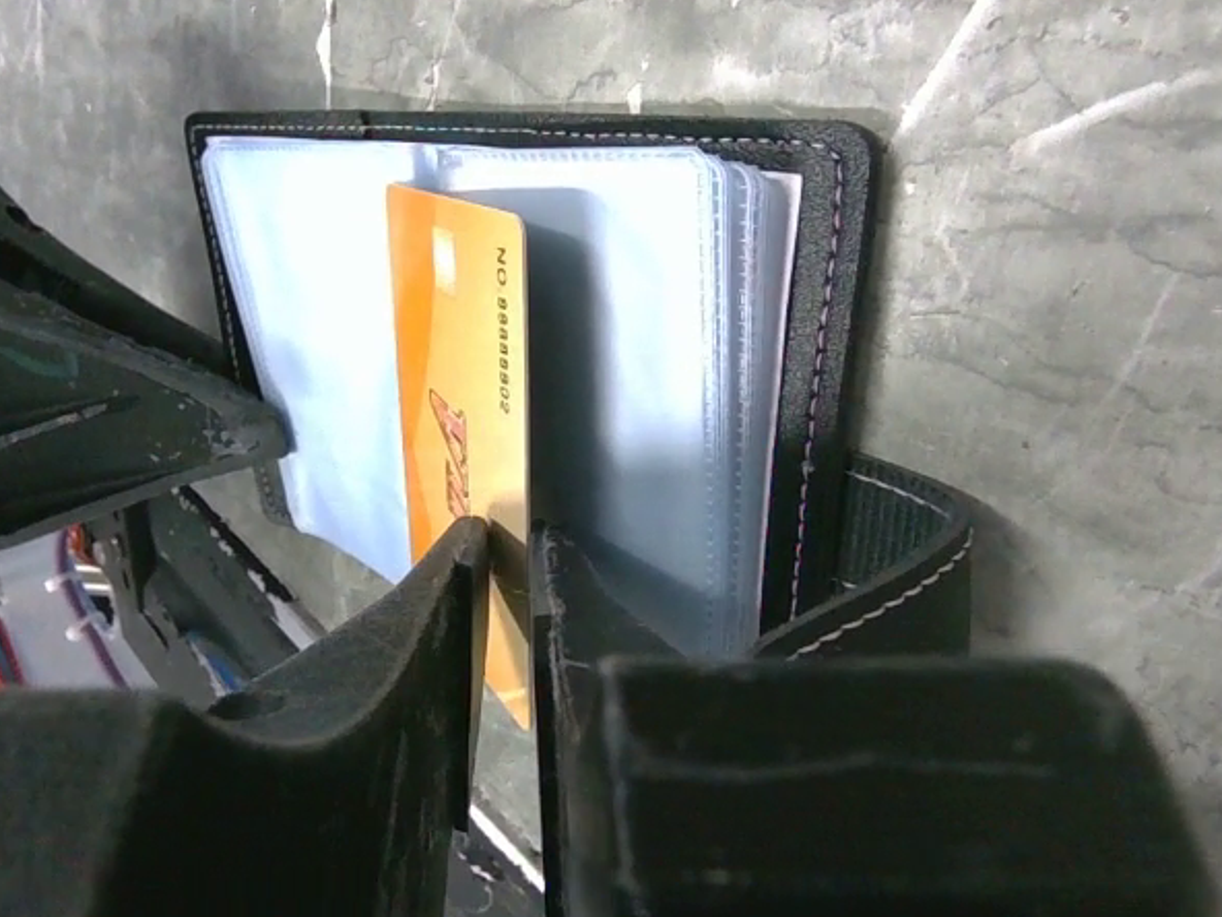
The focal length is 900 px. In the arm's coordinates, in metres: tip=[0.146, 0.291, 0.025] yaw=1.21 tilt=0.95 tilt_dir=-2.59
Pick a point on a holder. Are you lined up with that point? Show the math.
Holder: pixel (843, 354)
Where the gripper would land if lowered straight down: (588, 513)
Error right in the image ~ 0.049 m
Error up in the image ~ 0.040 m
Image right, in the arm's axes = (cos(yaw), sin(yaw)) = (cos(1.21), sin(1.21)) = (0.353, 0.936)
Image up, in the arm's axes = (-sin(yaw), cos(yaw)) = (-0.936, 0.353)
Move = error right * image right + error up * image up = 0.049 * (0.353, 0.936) + 0.040 * (-0.936, 0.353) = (-0.020, 0.060) m
New position = tip + move = (0.146, 0.291) + (-0.020, 0.060) = (0.126, 0.351) m
Distance to move = sqrt((-0.020)**2 + 0.060**2) = 0.063 m
Lined up (within 0.02 m)? 0.063 >= 0.02, so no
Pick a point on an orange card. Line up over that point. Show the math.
Orange card: pixel (461, 354)
Where the gripper would land if lowered straight down: (588, 513)
Error right in the image ~ -0.014 m
Error up in the image ~ 0.030 m
Image right, in the arm's axes = (cos(yaw), sin(yaw)) = (cos(1.21), sin(1.21)) = (0.353, 0.936)
Image up, in the arm's axes = (-sin(yaw), cos(yaw)) = (-0.936, 0.353)
Move = error right * image right + error up * image up = -0.014 * (0.353, 0.936) + 0.030 * (-0.936, 0.353) = (-0.033, -0.003) m
New position = tip + move = (0.146, 0.291) + (-0.033, -0.003) = (0.113, 0.288) m
Distance to move = sqrt((-0.033)**2 + (-0.003)**2) = 0.033 m
Lined up to begin with (within 0.02 m)? 0.033 >= 0.02, so no
